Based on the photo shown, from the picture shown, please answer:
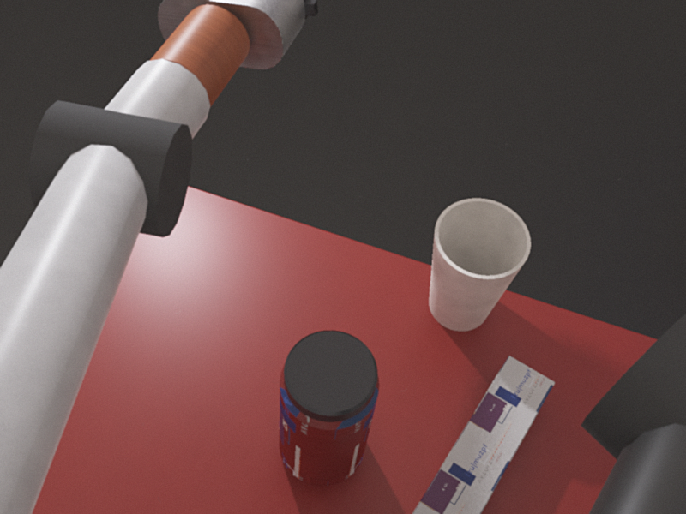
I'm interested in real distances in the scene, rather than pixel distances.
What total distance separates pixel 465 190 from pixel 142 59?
739 mm

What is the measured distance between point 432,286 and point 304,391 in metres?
0.210

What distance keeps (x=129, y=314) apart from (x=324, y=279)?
17.7 centimetres

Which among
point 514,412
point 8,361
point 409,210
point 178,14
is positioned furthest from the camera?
point 409,210

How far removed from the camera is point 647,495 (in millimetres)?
386

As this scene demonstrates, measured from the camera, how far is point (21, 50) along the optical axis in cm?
189.2

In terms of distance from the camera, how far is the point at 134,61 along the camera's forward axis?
74.63 inches

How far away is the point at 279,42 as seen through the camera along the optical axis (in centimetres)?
55.8

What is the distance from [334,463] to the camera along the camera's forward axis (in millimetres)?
667

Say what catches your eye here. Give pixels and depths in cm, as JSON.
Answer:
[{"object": "jar", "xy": [327, 406], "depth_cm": 59.4}, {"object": "cup", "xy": [478, 251], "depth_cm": 78.6}]

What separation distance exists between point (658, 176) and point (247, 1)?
4.757 ft

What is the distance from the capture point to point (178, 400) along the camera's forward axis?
2.447 feet

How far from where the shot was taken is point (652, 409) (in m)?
0.419

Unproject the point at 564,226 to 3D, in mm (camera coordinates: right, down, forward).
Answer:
(431, -59, 1737)

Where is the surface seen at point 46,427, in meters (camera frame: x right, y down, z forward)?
(-0.100, 0.058, 0.302)

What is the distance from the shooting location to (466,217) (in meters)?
0.752

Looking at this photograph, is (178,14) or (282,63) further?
(282,63)

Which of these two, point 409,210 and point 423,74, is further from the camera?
point 423,74
